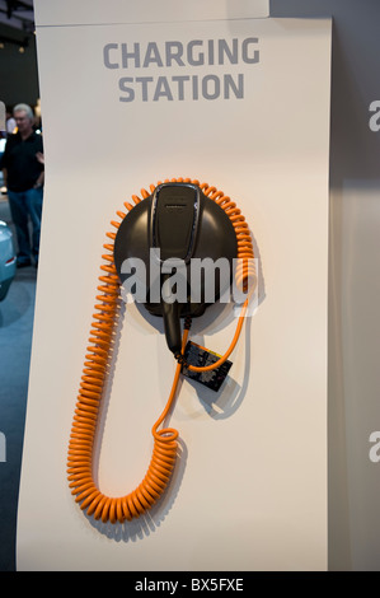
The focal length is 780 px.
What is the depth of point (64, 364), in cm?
178.9
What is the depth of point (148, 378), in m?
1.767
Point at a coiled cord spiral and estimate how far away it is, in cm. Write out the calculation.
Position in the image: (101, 374)
Edges: (90, 514), (197, 181)
Apparent size = √((197 − 90)² + (514 − 181)²) = 350 px
Physical size ≈ 78.0 cm
Distance from the camera = focal length × physical size / apparent size = 780 × 78.0 / 350 = 173.8 cm
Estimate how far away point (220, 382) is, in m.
1.740
